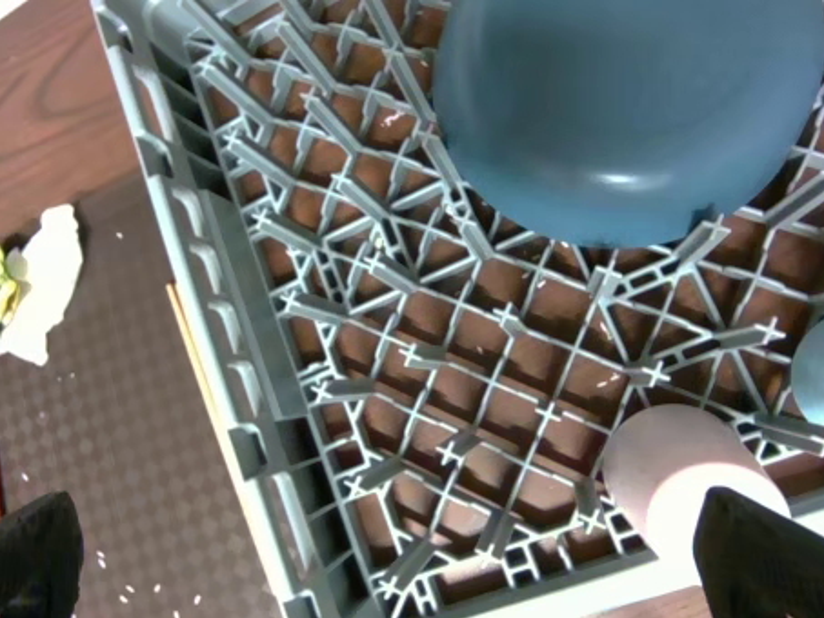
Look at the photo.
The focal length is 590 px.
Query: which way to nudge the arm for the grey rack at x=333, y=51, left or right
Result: left
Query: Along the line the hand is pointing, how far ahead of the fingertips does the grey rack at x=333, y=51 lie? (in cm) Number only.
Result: 39.7
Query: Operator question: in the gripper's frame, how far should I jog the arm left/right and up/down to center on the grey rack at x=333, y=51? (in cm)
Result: 4.7 to the left, then 7.4 up
